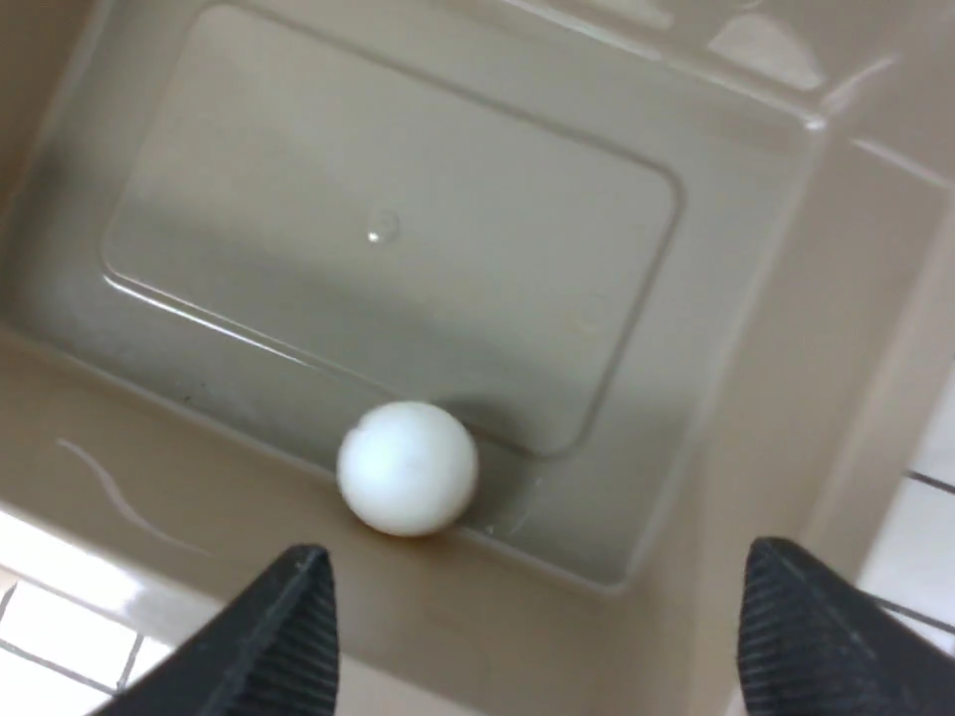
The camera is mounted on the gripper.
Q: How wide should I open the fingers to get around the table tennis ball at x=408, y=450?
a: 2cm
b: 1cm
c: 8cm
d: 4cm
A: d: 4cm
Q: Estimate the distance between the camera and the table tennis ball at x=408, y=450.
a: 25cm
b: 16cm
A: a: 25cm
